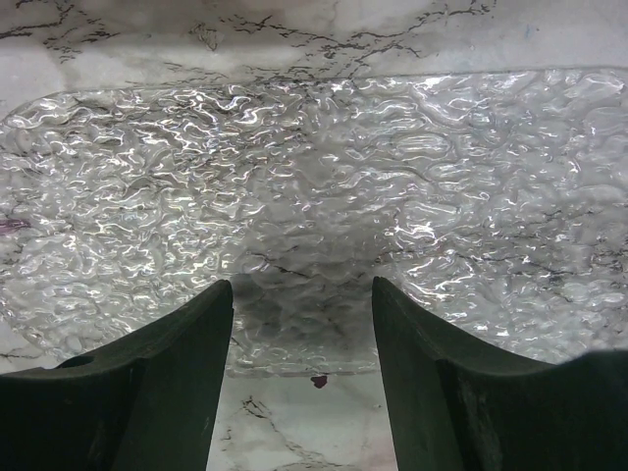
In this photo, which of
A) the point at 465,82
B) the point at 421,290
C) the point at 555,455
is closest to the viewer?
the point at 555,455

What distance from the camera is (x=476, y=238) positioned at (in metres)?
0.149

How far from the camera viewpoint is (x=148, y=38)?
5.22 inches

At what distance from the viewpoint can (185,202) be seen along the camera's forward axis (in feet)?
0.484

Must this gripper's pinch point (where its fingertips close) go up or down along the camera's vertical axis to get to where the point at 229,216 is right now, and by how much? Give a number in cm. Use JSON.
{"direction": "up", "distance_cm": 2.8}

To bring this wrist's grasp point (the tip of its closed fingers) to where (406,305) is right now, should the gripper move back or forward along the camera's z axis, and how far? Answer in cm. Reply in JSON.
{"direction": "back", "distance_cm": 3.8}

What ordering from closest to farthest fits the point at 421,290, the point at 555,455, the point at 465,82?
the point at 555,455
the point at 465,82
the point at 421,290

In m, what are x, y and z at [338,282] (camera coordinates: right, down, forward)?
(0.008, 0.018, 0.155)

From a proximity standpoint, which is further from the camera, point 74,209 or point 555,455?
point 74,209

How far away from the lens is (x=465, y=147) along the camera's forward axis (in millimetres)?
140

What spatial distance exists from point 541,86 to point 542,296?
81 mm

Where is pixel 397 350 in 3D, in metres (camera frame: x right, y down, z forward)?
(0.021, 0.030, 0.101)

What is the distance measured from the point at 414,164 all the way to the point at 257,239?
66 mm

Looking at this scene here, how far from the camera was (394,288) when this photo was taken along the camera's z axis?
0.129 metres

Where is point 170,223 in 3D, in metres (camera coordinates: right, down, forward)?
(-0.057, -0.006, 0.150)

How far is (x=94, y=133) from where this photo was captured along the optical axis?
0.142m

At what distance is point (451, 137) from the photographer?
13.9 cm

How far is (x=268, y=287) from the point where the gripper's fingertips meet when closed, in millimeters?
16

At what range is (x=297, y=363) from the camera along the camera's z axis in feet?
0.541

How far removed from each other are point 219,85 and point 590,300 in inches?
6.57

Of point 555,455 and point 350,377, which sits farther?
point 350,377

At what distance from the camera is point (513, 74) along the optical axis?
0.435 feet

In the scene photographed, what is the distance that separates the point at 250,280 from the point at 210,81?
76 mm

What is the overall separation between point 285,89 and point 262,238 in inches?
2.20

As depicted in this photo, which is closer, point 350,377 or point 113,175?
point 113,175

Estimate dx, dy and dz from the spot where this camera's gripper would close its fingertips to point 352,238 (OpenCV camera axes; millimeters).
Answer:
(20, -19, 1)
